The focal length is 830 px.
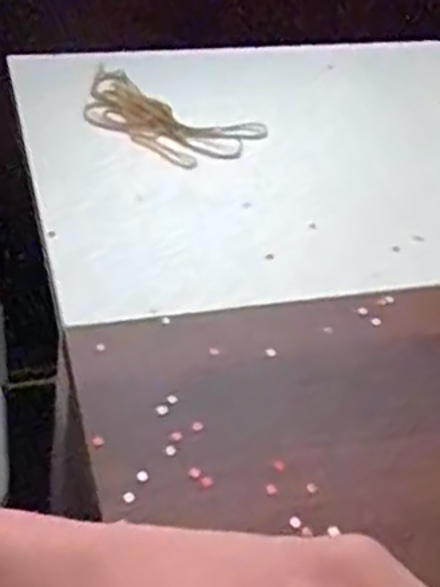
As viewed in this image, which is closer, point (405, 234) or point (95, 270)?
point (95, 270)

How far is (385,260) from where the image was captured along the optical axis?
563mm

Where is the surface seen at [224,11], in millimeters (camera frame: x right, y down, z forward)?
(6, -368, 1064)

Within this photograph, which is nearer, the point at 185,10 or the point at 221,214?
the point at 221,214

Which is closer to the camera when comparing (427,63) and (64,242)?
(64,242)

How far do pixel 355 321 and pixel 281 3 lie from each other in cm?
69.7

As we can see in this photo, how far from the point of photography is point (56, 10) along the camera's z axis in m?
0.895

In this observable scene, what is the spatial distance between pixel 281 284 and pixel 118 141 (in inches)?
6.88

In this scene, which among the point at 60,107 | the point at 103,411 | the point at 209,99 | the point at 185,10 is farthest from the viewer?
the point at 185,10

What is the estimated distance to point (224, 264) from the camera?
1.752 ft

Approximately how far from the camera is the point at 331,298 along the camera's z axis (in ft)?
1.761

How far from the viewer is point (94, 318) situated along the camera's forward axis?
0.487 m

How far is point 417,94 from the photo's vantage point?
0.702 m

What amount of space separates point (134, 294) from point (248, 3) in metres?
0.694

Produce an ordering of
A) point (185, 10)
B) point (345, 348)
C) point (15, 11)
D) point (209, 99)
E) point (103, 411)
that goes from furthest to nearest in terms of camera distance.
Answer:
point (185, 10) → point (15, 11) → point (209, 99) → point (345, 348) → point (103, 411)

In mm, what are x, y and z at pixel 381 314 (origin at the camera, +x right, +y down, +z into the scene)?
(99, 12, 528)

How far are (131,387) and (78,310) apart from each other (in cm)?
6.0

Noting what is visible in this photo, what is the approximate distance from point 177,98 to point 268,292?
0.246 meters

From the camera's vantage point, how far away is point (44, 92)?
64.7cm

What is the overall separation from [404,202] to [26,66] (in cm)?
32.1

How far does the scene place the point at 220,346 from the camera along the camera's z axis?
1.594 ft

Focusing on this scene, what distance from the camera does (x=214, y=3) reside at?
3.445 ft

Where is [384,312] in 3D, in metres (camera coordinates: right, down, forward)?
(0.101, 0.011, 0.531)
